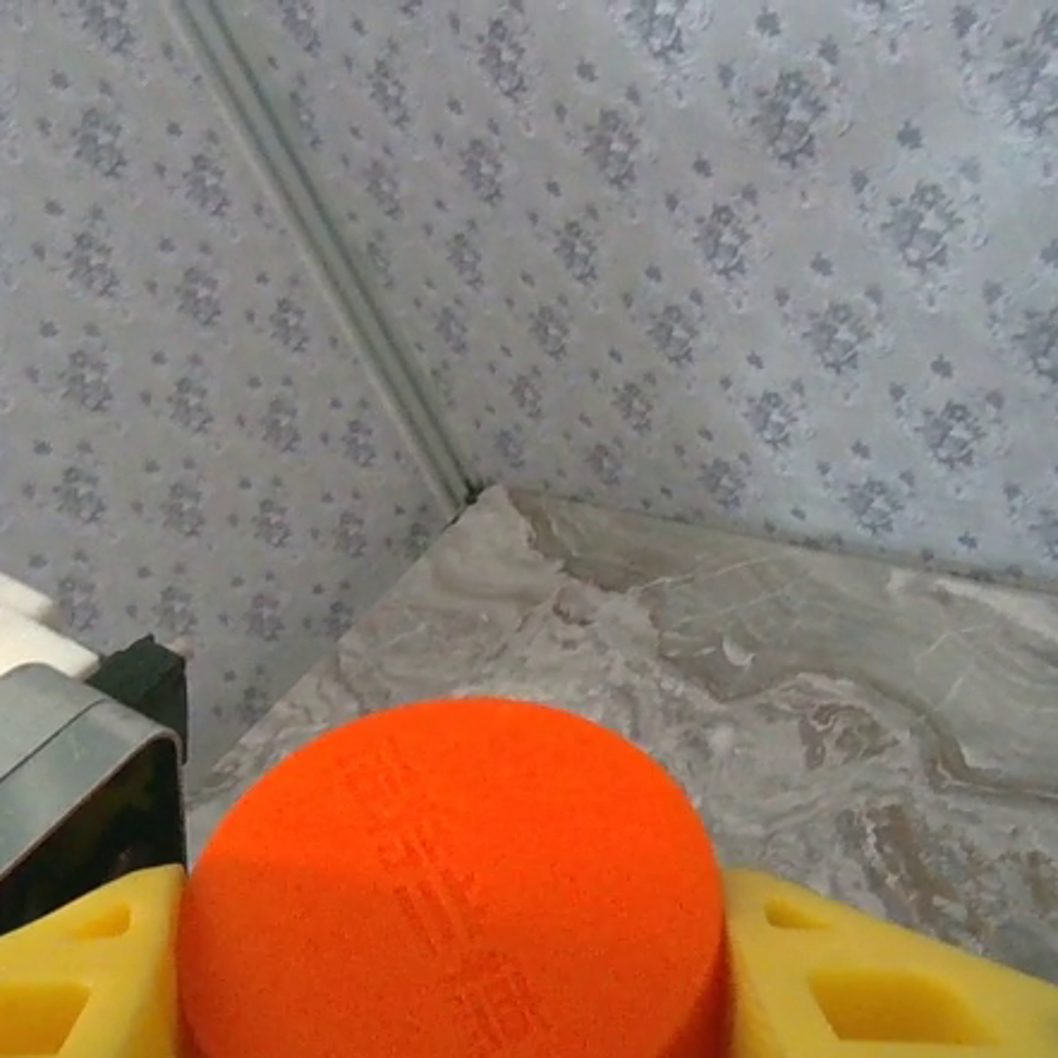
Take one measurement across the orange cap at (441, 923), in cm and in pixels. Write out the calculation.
Real size ≈ 4.6 cm
Opposite edges: (180, 923), (721, 923)
Apparent size = 721 - 180 = 541 px
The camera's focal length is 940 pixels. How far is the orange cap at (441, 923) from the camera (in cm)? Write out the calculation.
Depth = focal length · real size / apparent size = 940 · 4.6 / 541 = 8.0 cm
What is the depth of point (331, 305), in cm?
83.5
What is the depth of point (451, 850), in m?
0.084
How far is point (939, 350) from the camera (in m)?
0.508
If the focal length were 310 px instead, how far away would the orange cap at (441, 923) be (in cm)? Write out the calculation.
Depth = focal length · real size / apparent size = 310 · 4.6 / 541 = 2.6 cm
